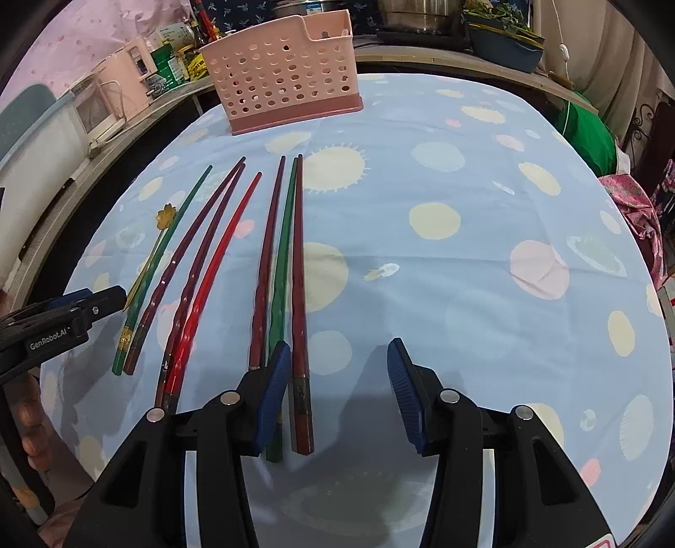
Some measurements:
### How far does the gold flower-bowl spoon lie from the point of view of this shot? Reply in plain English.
About 0.213 meters from the camera.

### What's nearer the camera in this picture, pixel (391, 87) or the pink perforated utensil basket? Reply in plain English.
The pink perforated utensil basket is nearer.

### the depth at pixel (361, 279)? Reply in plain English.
0.149 meters from the camera.

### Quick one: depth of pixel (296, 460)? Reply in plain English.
Depth: 0.102 meters.

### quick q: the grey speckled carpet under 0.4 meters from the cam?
The camera can't see the grey speckled carpet from here.

